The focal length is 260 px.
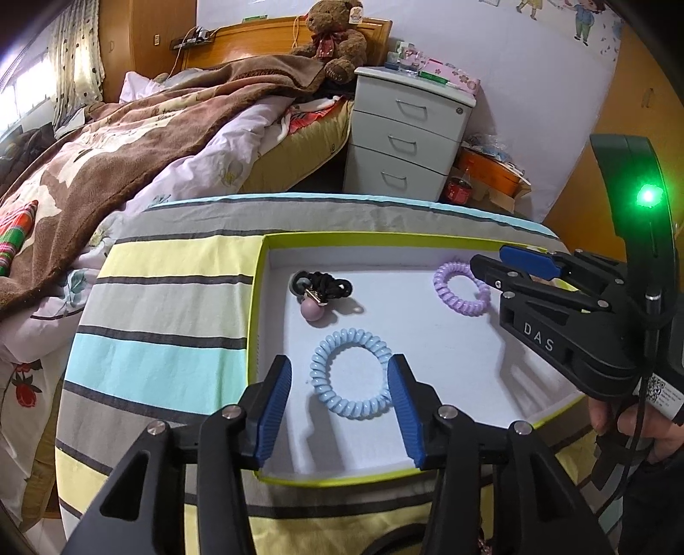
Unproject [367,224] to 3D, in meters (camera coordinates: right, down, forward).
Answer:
(0.027, -0.065, 0.237)

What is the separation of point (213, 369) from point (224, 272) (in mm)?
78

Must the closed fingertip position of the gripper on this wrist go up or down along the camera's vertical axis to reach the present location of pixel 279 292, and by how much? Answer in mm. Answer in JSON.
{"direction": "up", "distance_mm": 36}

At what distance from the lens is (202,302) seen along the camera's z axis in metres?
0.173

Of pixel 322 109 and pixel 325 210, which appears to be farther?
pixel 322 109

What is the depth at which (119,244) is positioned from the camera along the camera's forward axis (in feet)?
0.647

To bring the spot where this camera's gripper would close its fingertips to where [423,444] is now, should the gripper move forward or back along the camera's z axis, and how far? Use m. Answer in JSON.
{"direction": "back", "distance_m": 0.066}

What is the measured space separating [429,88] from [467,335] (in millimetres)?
809

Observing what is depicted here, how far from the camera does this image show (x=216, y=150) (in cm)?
40.6

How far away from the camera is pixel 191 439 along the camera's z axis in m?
0.067

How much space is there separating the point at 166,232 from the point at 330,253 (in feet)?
0.536

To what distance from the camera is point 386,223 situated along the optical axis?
0.241 metres

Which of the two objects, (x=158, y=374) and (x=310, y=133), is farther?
(x=310, y=133)

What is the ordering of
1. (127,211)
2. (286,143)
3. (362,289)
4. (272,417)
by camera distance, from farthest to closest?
(286,143)
(127,211)
(362,289)
(272,417)

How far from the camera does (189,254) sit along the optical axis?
0.198 m

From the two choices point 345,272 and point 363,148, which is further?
point 363,148

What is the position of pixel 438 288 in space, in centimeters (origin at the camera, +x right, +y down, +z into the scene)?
(7.9, -0.4, 19.5)

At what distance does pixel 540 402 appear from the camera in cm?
14.9

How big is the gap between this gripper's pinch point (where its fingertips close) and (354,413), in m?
0.034

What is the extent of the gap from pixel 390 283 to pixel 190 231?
185 millimetres

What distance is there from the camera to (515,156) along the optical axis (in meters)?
0.938

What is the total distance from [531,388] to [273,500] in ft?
0.647

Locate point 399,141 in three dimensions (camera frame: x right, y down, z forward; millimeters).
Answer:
(212, -530, 783)

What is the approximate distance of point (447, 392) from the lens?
5.97 inches

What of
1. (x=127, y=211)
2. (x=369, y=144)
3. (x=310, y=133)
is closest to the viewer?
(x=127, y=211)

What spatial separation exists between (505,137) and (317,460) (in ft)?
4.588

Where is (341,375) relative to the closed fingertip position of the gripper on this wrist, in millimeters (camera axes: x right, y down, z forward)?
(2, 14, 22)
